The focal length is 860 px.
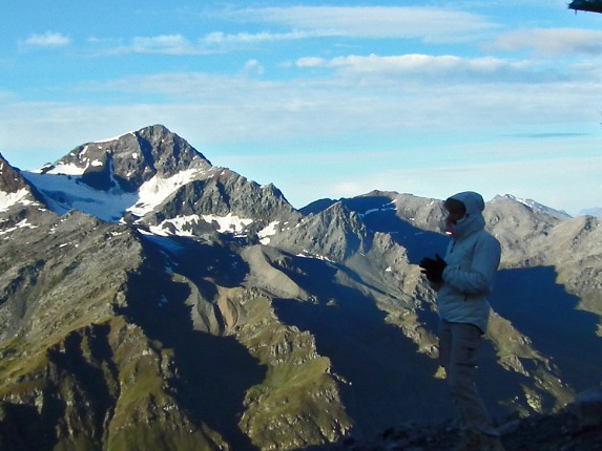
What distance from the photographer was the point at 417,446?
17754 mm

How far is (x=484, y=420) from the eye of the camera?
13383 mm

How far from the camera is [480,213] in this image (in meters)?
12.7

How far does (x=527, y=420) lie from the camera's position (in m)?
17.3

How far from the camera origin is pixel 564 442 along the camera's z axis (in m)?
13.7

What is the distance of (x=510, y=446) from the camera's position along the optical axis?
14.8 meters

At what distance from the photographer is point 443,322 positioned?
41.4 feet
